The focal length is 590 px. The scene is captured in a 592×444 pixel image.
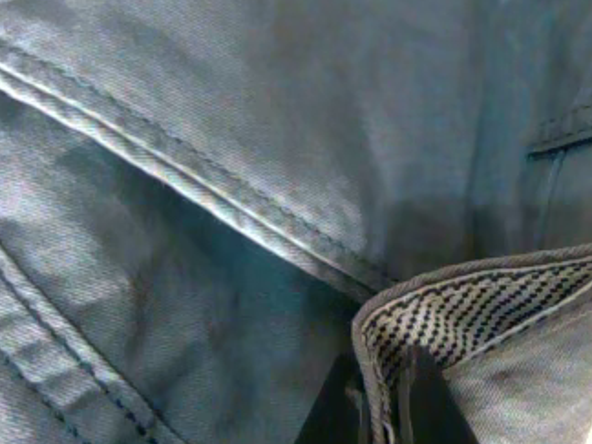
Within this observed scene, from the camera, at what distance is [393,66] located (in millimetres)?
224

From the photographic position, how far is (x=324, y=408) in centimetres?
7.7

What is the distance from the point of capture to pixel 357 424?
2.90 inches

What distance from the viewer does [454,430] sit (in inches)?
2.75

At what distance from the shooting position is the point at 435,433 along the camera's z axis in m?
0.069

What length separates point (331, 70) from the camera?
8.81 inches
